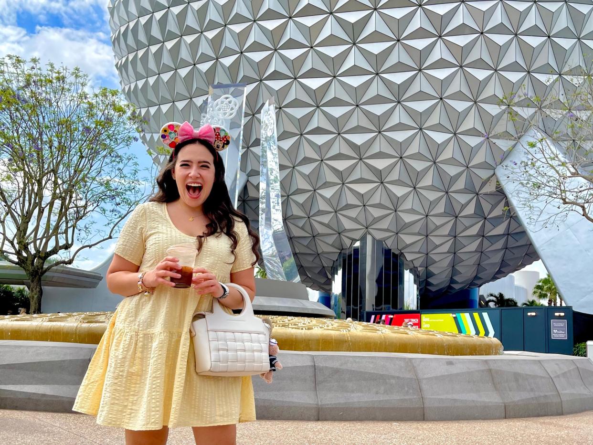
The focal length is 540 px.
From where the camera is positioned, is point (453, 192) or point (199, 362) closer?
point (199, 362)

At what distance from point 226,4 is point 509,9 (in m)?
11.3

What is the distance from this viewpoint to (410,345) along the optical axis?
7.41 m

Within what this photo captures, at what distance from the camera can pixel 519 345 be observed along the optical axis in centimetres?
1891

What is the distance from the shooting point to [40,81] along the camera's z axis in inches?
622

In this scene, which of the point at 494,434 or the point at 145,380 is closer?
the point at 145,380

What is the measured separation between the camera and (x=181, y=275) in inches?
90.4

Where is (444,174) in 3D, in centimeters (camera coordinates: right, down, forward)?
(659, -211, 2420)

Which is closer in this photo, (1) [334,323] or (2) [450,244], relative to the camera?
(1) [334,323]

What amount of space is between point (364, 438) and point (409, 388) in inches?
56.1

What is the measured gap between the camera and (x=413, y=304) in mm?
28172

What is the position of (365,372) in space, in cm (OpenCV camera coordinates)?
(78, 170, 618)

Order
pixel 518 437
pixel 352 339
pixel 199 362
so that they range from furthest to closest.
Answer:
1. pixel 352 339
2. pixel 518 437
3. pixel 199 362

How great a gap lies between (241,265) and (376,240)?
24.4 metres

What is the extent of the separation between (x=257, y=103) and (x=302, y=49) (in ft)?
10.1

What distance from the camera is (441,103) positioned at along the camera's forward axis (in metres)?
22.7

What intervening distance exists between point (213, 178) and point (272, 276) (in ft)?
40.5

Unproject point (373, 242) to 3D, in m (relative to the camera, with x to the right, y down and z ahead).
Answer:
(3.75, 0.97, 26.67)

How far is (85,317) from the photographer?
8.24 m

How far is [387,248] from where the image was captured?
89.0 ft

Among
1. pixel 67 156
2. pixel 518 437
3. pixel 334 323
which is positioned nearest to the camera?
pixel 518 437

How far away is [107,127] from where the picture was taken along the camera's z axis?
1678 cm

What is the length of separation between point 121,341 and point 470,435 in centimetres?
409
